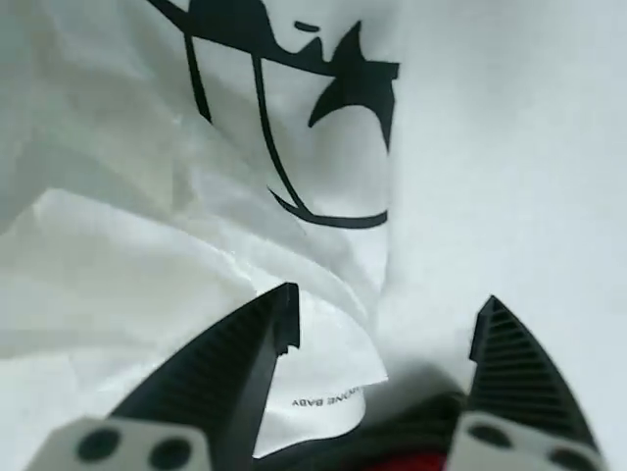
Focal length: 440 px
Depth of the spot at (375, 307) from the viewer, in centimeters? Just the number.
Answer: 18.3
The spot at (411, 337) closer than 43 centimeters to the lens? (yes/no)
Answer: Yes
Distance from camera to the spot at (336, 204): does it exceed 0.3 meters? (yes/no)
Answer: No
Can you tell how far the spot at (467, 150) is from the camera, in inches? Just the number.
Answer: 6.3
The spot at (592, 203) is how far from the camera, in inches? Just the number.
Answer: 6.7
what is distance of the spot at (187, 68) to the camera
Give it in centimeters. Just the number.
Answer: 14.3
